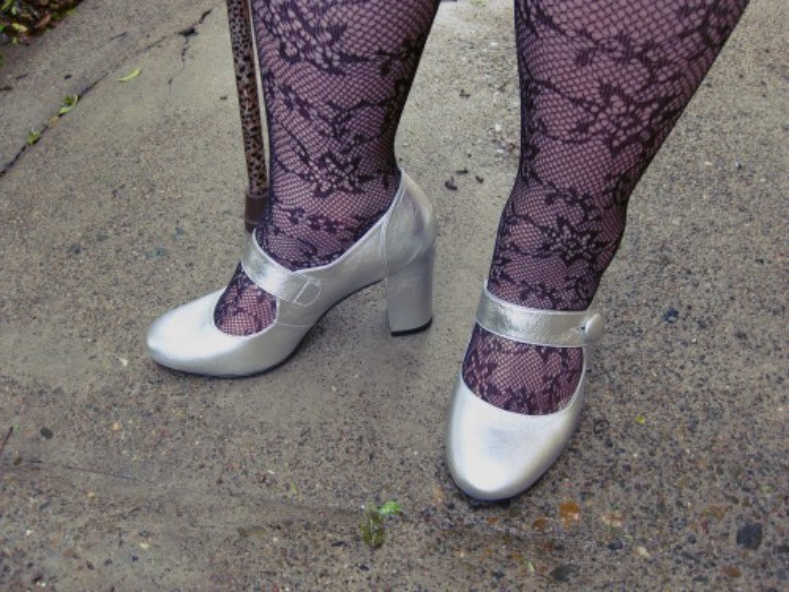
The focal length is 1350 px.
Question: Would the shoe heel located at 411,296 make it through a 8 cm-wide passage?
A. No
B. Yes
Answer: B. Yes

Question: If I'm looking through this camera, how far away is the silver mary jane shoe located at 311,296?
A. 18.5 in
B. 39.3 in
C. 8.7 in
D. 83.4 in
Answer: B. 39.3 in

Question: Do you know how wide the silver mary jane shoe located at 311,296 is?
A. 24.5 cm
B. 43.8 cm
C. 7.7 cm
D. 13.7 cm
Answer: C. 7.7 cm

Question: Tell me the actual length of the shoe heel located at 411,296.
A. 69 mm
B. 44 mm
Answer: A. 69 mm

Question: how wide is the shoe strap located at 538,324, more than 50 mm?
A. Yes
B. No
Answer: B. No

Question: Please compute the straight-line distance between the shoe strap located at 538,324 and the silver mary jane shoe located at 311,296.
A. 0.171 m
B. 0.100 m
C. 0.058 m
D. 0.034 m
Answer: A. 0.171 m

